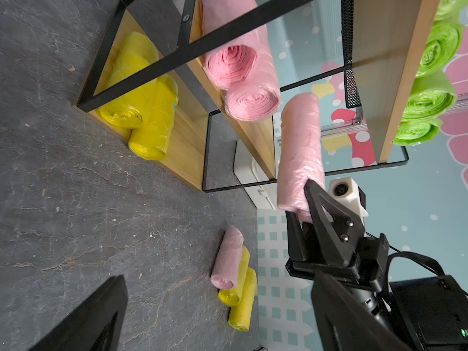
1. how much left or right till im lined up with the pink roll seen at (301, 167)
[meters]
Looks like 0.089 meters to the right.
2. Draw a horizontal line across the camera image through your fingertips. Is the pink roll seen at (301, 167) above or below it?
The pink roll seen at (301, 167) appears above the fingertips in the camera image.
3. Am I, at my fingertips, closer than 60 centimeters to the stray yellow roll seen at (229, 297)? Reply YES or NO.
YES.
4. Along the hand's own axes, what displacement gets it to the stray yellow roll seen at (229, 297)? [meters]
It's 0.029 meters to the right, 0.365 meters down and 0.240 meters forward in the gripper's frame.
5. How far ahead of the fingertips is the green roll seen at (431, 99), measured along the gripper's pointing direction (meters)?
Close to 0.180 meters.
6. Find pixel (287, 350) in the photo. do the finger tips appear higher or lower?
In the photo, the finger tips appear higher than pixel (287, 350).
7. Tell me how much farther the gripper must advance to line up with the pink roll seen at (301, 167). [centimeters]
Roughly 13.7 centimeters ahead of the tips.
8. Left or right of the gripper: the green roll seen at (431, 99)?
Right, as far as I can tell.
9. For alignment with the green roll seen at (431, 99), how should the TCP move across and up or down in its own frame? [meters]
In the gripper's frame, pointing the fingers straight at the green roll seen at (431, 99) calls for a shift of 0.238 meters to the right and 0.046 meters up.
